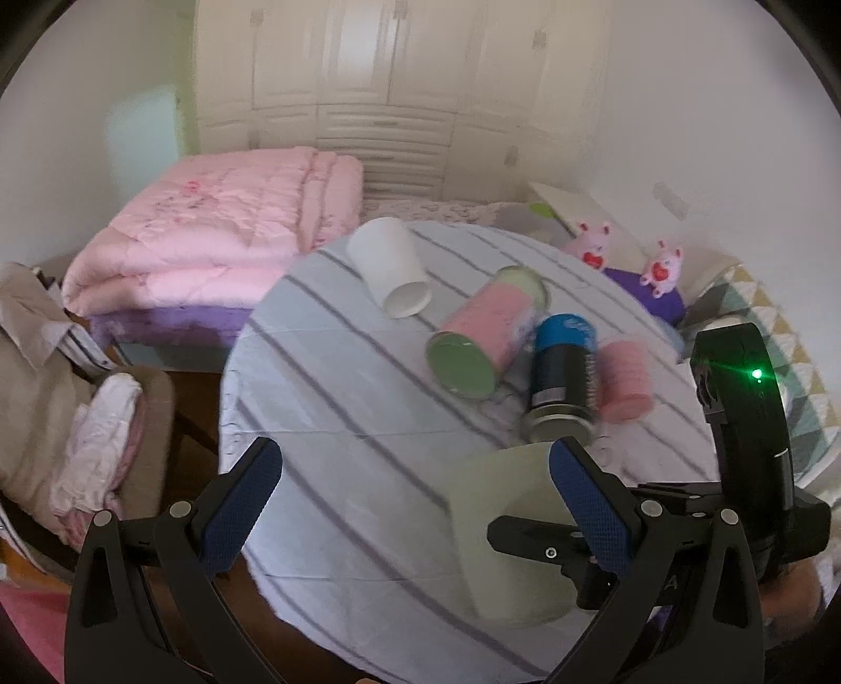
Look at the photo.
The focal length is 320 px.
[request] Suppose a robot drags the pink roll a little to the right. Relative to the image, is that away from the centre or toward the centre?
[reply] away from the centre
[request] If the column index for the white paper cup were accidentally copied from the pink roll, would it be too large or too small, with columns numbered left to right?
[reply] too large
[request] With y pointing up, when moving the mouse from the white paper cup to the pink roll, is the vertical offset positive or negative?
[reply] negative
